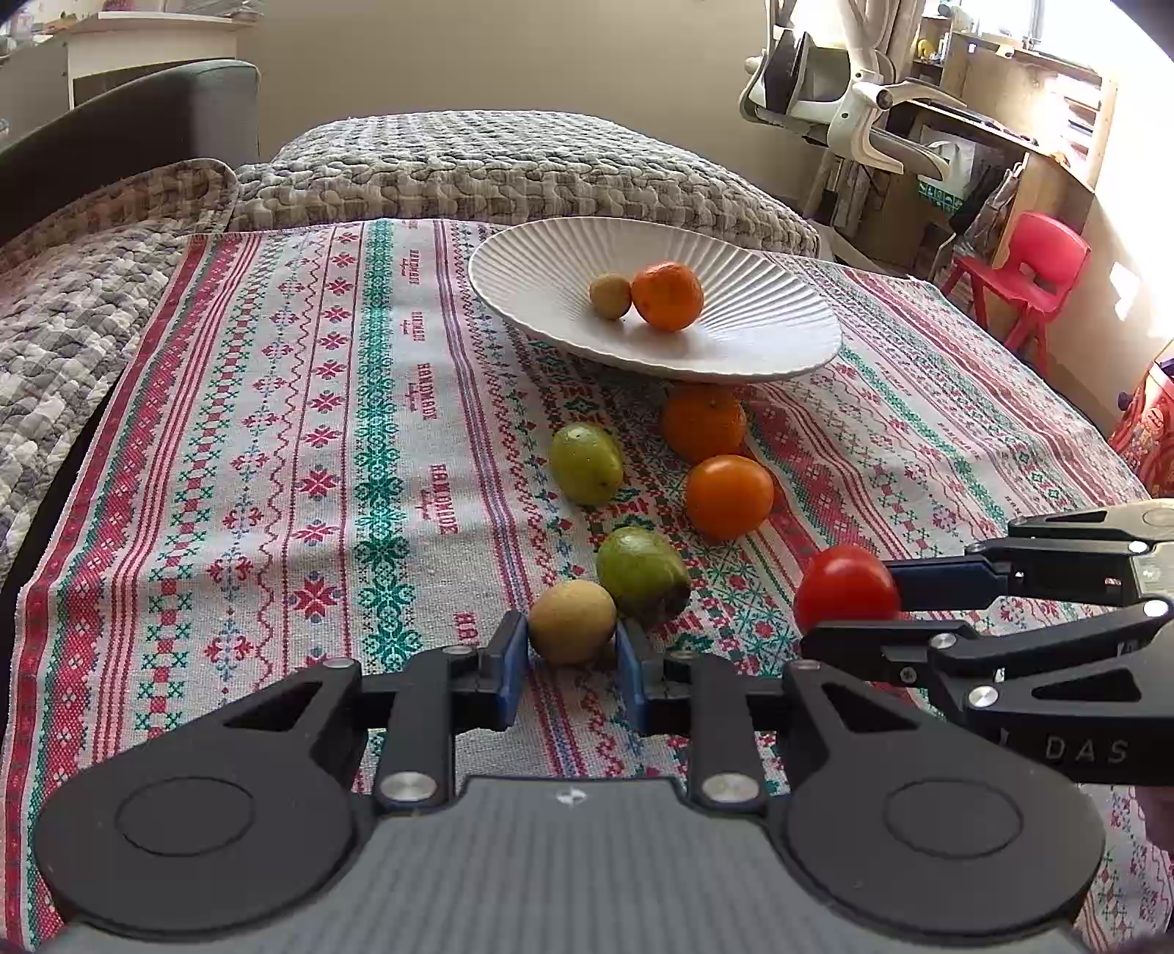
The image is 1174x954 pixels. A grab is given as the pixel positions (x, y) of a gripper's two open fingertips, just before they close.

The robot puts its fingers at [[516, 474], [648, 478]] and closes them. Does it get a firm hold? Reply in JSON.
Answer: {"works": true}

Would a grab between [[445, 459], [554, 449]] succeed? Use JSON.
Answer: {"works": false, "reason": "finger_hits_object"}

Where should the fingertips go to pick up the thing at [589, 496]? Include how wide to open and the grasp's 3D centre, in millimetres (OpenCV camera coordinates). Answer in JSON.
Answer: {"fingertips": [[522, 466], [646, 489]], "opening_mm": 49, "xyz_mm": [6, -10, 212]}

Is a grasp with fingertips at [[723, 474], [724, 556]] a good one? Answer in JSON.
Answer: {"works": true}

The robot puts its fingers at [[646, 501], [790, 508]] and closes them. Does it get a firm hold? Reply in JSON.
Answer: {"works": true}

